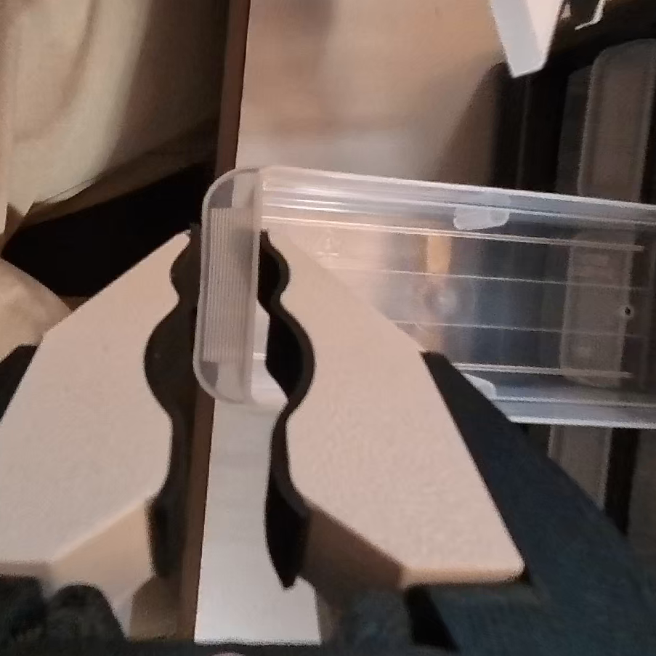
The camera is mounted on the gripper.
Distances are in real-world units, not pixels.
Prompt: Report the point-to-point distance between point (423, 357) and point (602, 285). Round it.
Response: Approximately 0.12m.

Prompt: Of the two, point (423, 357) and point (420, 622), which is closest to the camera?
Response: Point (420, 622).

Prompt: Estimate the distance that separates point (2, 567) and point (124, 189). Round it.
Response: Approximately 0.34m.

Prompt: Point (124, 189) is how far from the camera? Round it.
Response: Approximately 0.36m.

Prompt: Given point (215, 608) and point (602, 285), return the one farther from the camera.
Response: Point (215, 608).

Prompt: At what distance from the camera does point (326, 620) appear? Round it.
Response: Approximately 0.23m.

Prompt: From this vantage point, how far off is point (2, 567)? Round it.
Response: Approximately 0.06m.

